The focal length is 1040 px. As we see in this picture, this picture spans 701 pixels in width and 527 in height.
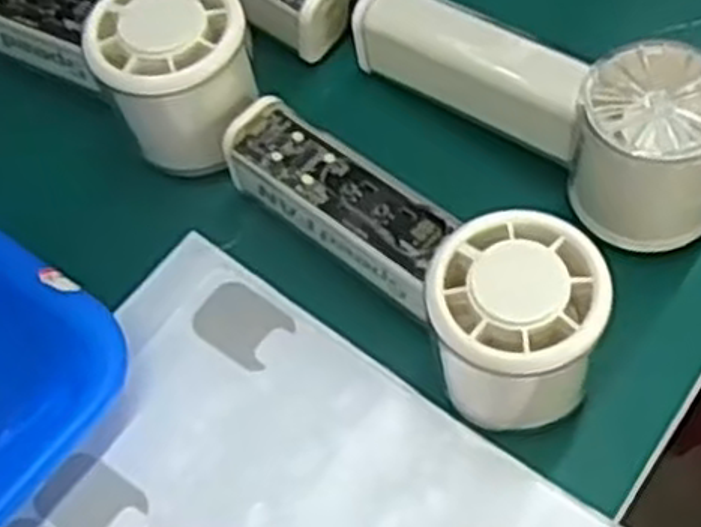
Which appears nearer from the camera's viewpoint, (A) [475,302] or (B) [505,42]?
(A) [475,302]

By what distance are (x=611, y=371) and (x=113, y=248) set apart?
0.19m

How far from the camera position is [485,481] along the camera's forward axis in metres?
0.35

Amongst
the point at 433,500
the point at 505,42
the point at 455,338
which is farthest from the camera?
the point at 505,42

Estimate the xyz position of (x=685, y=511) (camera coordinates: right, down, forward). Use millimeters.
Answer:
(337, 250, 1022)

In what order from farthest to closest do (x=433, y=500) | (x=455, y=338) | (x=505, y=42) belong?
(x=505, y=42)
(x=433, y=500)
(x=455, y=338)

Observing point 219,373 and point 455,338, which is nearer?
point 455,338

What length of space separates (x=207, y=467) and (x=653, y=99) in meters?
0.20

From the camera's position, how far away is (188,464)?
0.35m

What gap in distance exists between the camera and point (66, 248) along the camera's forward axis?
15.22 inches

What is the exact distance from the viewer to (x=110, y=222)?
0.40m

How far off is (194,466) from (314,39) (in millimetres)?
179

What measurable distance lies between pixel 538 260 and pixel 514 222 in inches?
0.63

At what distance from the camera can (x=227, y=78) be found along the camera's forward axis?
1.254 feet

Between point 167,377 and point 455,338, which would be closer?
point 455,338

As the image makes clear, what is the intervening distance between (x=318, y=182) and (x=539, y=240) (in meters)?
0.09

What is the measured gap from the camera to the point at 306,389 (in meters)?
0.37

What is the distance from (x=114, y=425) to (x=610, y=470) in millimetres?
171

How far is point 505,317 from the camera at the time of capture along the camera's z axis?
315 millimetres

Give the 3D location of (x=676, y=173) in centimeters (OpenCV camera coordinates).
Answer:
(11.5, -3.2, 35.8)

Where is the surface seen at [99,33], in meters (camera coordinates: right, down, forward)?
(-0.089, -0.082, 0.378)

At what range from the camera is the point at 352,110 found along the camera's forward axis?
0.43 metres

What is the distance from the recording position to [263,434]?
0.36 meters
